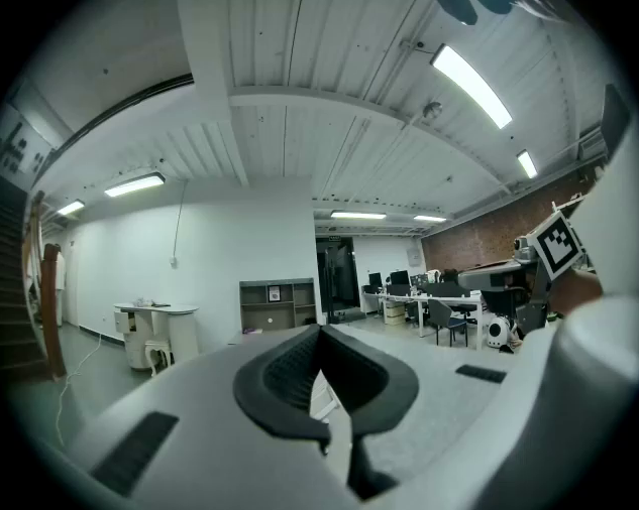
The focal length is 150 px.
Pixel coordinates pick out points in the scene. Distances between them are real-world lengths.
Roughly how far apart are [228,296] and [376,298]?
423.4 centimetres

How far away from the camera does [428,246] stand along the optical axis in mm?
4963

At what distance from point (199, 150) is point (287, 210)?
4.753 ft

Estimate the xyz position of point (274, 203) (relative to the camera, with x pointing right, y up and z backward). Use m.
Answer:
(-0.650, 0.746, -2.062)

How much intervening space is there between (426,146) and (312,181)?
74.42 inches

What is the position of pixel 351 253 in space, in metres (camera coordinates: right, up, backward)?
(0.950, 0.044, -4.422)

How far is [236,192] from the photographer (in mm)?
1973

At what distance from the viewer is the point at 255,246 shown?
6.191 ft

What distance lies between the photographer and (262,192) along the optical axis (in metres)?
2.063

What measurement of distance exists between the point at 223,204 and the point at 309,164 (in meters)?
1.376

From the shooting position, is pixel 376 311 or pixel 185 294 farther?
pixel 376 311

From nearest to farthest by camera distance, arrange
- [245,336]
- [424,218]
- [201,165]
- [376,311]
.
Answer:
[245,336] → [201,165] → [424,218] → [376,311]

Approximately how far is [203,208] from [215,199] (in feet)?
0.723

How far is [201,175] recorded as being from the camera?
184.1 centimetres

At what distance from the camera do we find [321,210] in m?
3.129

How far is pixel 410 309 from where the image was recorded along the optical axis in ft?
10.552

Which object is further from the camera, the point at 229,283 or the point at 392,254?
the point at 392,254

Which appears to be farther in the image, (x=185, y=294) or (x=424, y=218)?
(x=424, y=218)

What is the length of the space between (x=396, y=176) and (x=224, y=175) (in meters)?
2.908

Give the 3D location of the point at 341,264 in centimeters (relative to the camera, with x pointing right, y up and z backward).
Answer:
(31.3, -13.6, -213.0)

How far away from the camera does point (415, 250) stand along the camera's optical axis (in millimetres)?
4962

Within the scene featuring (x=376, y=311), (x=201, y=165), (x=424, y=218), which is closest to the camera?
(x=201, y=165)

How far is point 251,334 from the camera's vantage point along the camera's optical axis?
1510 millimetres
